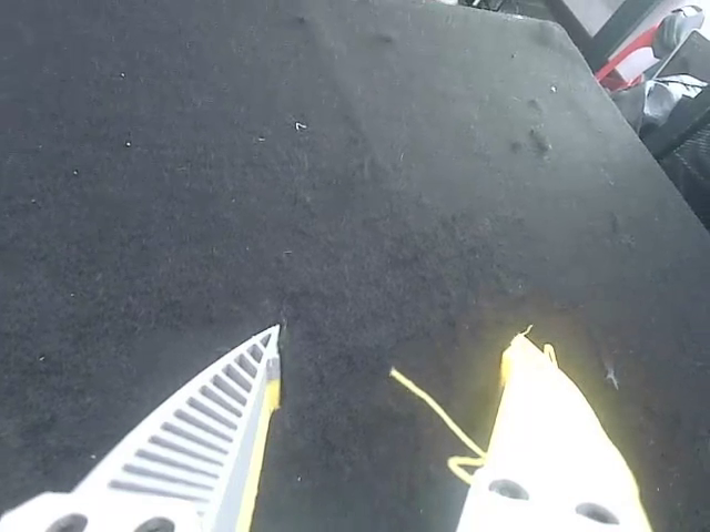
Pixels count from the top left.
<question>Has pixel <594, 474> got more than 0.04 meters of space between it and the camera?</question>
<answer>Yes</answer>
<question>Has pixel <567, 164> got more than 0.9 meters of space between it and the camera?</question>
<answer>No</answer>
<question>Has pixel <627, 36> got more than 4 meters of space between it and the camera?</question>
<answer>No</answer>
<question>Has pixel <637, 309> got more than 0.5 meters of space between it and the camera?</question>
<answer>No</answer>
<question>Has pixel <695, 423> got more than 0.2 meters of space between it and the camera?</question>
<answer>Yes</answer>
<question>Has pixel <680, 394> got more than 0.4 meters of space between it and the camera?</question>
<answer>No</answer>
